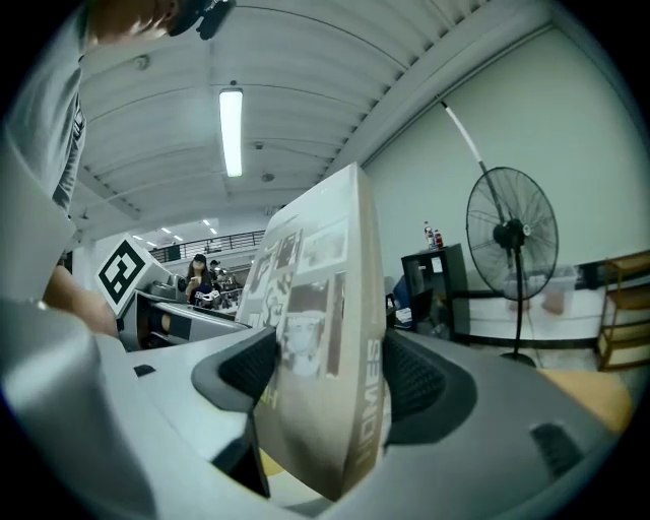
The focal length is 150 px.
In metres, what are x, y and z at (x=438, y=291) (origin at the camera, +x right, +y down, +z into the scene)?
(0.793, 0.253, 0.929)

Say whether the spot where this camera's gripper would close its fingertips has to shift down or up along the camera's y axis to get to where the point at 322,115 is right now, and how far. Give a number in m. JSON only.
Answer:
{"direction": "up", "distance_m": 1.707}

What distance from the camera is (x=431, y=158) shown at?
128.0cm

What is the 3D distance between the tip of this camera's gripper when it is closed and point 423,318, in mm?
1309

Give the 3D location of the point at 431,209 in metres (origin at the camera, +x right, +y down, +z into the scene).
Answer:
(1.151, -0.510, 1.451)

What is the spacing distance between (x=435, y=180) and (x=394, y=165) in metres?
0.593

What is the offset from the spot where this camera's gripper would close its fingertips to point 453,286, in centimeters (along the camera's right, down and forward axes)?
(87.7, 15.6, 75.4)

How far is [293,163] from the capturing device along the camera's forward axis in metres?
2.204

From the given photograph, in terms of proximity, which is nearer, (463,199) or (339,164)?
(463,199)

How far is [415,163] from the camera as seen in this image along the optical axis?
1449mm

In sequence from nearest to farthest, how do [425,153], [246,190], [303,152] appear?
1. [425,153]
2. [303,152]
3. [246,190]

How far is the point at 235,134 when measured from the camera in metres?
1.077

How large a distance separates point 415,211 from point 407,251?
1.674 feet

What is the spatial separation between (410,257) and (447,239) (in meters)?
0.695

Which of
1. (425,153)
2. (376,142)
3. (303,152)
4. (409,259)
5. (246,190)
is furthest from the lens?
(246,190)

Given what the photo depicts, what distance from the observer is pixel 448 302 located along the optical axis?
0.867 metres

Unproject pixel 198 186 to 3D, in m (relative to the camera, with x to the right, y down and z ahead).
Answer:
(-2.073, -1.140, 1.944)

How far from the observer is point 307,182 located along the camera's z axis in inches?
113.47

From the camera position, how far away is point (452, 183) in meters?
1.173

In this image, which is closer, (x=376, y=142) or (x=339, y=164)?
(x=376, y=142)

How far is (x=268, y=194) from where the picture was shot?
9.156ft

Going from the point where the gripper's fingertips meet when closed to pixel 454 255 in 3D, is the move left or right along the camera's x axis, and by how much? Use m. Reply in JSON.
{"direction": "right", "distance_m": 0.941}

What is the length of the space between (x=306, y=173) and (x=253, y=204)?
114.9 cm

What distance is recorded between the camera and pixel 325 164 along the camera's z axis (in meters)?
2.425

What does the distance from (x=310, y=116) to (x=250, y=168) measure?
1.175m

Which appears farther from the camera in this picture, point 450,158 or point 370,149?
point 370,149

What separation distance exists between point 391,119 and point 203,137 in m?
2.140
